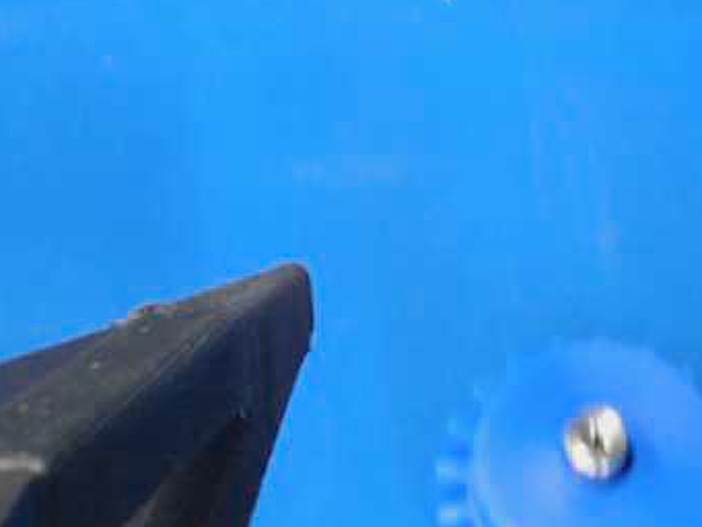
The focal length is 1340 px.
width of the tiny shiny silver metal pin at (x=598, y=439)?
The real width of the tiny shiny silver metal pin at (x=598, y=439) is roughly 1.2 cm.
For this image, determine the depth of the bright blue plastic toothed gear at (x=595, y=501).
As far as I can tell, the bright blue plastic toothed gear at (x=595, y=501) is 24.8 cm from the camera.
